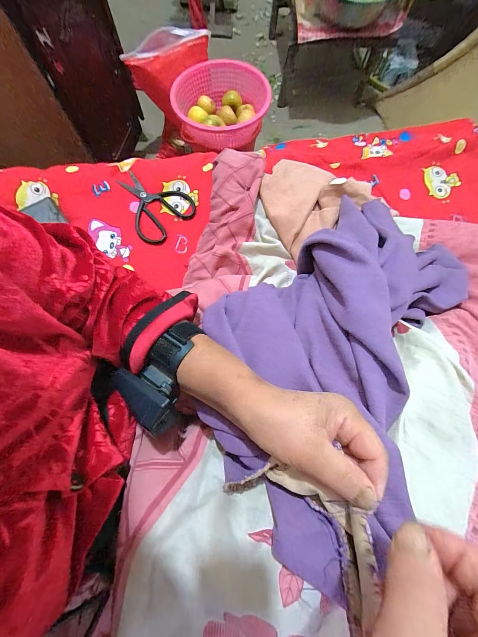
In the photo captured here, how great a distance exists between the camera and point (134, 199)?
0.521 m

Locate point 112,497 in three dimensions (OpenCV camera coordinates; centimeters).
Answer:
(-11.3, 15.9, 23.7)

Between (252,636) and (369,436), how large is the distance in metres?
0.184

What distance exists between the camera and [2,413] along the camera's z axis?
173 mm

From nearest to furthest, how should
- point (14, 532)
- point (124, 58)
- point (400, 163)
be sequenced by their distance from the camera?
point (14, 532)
point (400, 163)
point (124, 58)

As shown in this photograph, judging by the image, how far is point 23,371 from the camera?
18.7cm

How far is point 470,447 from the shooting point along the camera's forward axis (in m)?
0.257

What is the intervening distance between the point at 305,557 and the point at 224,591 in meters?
0.071

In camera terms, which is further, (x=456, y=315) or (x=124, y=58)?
(x=124, y=58)

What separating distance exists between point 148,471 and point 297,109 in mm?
1756

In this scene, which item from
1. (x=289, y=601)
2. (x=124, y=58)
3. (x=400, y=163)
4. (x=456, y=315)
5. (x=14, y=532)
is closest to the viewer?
(x=14, y=532)

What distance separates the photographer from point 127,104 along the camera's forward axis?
1.020 m

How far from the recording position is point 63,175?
53.1 centimetres

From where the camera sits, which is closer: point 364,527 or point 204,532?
point 364,527

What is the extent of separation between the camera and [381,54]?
1198 mm

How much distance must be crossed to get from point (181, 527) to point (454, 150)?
2.665 feet

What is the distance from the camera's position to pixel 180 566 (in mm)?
211

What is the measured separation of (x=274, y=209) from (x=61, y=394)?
40.8 cm

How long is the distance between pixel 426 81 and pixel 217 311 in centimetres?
161.3

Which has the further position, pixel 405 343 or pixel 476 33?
pixel 476 33

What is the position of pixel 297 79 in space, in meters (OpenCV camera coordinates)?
(0.274, -1.129, 1.256)

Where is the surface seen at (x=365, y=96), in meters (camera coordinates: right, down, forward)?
(0.655, -1.156, 1.385)

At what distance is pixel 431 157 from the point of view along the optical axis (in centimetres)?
57.1
